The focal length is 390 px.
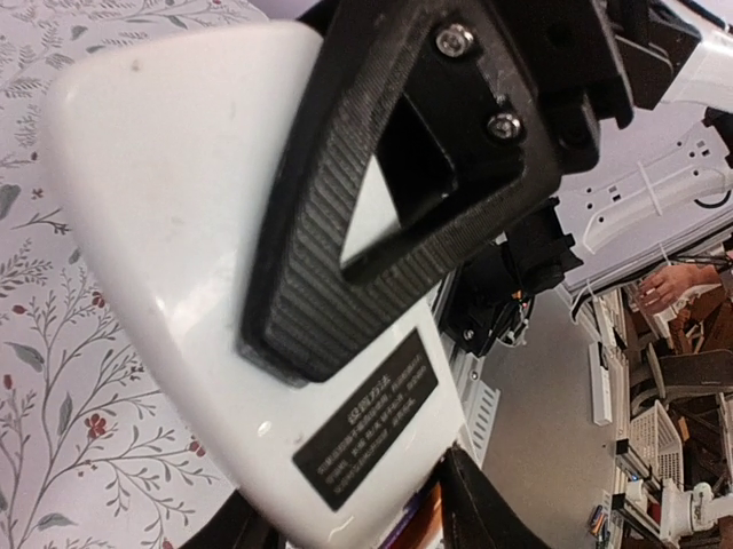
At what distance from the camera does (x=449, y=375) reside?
87 millimetres

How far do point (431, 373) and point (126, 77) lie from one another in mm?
77

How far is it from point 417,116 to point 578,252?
1.121 feet

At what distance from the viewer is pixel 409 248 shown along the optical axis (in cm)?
6.6

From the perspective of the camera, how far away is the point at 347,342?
0.058 meters

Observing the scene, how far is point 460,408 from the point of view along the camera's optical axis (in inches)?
3.55

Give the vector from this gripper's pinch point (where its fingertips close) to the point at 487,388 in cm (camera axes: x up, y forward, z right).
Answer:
(-8.5, 32.8, 14.3)

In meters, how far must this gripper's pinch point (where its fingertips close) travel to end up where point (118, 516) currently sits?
0.204

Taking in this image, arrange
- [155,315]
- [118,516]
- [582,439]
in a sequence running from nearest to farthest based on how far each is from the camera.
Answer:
[155,315], [118,516], [582,439]

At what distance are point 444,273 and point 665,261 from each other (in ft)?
2.241

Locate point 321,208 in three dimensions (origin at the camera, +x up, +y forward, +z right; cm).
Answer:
(0.8, 5.4, -0.6)

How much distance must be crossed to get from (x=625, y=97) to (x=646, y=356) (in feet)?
5.484

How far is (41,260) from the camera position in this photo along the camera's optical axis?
21.2cm

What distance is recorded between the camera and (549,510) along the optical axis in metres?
0.399

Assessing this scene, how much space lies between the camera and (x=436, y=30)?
0.207ft

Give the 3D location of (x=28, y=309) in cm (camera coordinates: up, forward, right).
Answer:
(-2.7, 19.5, -22.5)

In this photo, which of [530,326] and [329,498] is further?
[530,326]

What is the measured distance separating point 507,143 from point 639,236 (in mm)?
647

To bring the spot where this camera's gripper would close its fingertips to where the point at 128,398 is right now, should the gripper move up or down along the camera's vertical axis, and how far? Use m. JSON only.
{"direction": "down", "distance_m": 0.033}

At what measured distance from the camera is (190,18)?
0.400 metres

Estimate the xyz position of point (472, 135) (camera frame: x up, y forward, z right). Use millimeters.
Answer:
(29, 79, 24)

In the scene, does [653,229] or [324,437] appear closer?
[324,437]

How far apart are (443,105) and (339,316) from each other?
0.049m

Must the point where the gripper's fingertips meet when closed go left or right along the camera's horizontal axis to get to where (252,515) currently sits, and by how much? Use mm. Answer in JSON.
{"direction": "left", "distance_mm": 22}

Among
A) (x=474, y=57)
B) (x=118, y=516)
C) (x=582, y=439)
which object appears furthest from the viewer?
(x=582, y=439)

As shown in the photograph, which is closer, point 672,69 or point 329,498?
point 329,498

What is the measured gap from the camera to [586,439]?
20.25 inches
